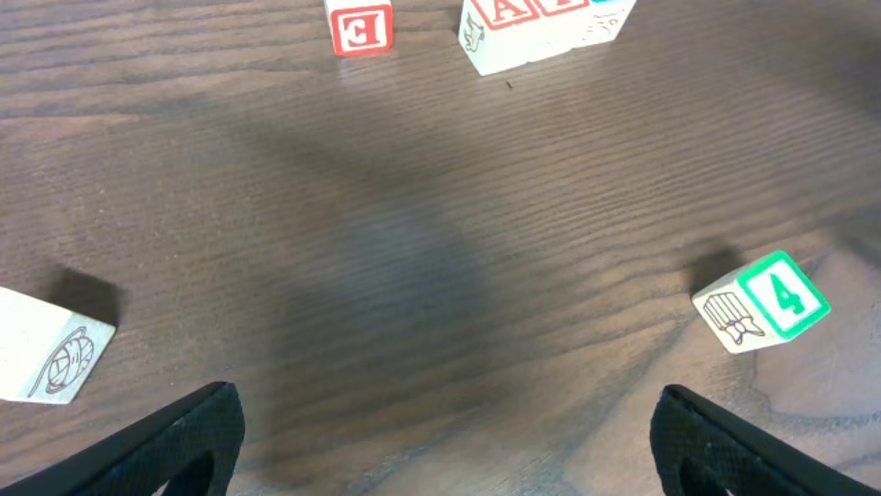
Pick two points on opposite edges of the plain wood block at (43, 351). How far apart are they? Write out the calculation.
Physical span ~ 3.1 cm
Endpoints: (26, 402), (58, 307)
Span in pixels = sqrt((58 - 26)**2 + (402 - 307)**2) = 100 px
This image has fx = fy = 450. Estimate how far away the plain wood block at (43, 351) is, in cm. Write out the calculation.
Distance = focal length * physical span / span in pixels = 450 * 3.1 / 100 = 13.9 cm
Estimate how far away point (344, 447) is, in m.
0.17
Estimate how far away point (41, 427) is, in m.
0.16
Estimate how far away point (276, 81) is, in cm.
22.6
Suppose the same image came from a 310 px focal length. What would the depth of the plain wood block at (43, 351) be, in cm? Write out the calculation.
Distance = focal length * physical span / span in pixels = 310 * 3.1 / 100 = 9.6 cm
